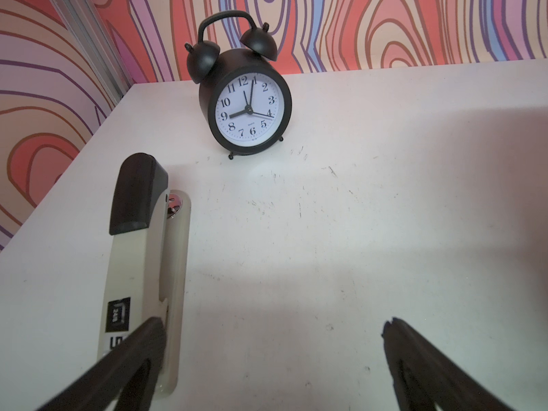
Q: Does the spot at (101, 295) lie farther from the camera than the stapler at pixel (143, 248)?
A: yes
